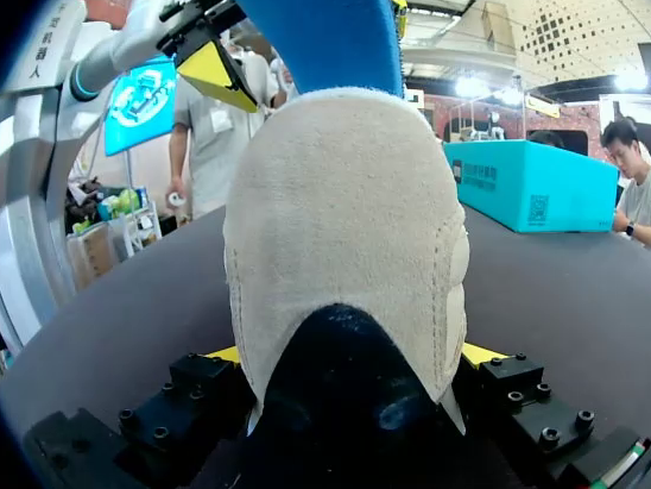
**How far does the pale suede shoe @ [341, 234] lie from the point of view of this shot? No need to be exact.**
6 cm

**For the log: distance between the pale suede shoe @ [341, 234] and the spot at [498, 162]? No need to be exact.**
41 cm

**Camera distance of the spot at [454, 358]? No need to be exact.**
6 cm

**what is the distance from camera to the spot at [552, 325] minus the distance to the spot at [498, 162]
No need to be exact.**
-21 cm

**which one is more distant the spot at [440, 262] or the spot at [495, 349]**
the spot at [495, 349]

